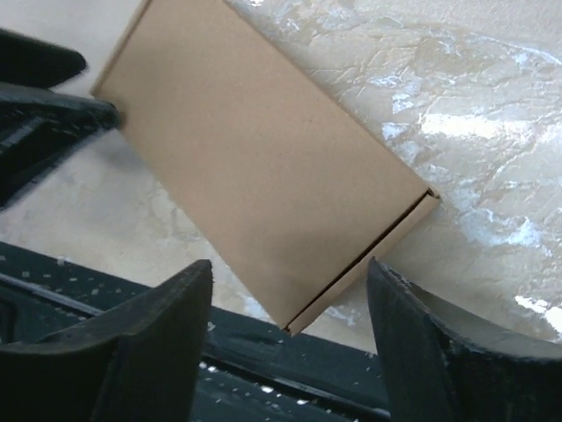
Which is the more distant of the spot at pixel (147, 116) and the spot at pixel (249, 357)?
spot at pixel (249, 357)
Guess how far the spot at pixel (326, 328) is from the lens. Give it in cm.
22.0
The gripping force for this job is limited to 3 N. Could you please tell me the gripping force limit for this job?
3 N
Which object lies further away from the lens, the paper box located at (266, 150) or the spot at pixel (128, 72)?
spot at pixel (128, 72)
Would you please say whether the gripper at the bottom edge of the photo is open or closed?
Open
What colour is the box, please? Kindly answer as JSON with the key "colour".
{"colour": "brown"}
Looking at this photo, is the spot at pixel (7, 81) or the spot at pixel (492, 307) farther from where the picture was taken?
spot at pixel (7, 81)
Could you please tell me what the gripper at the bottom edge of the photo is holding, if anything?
Nothing
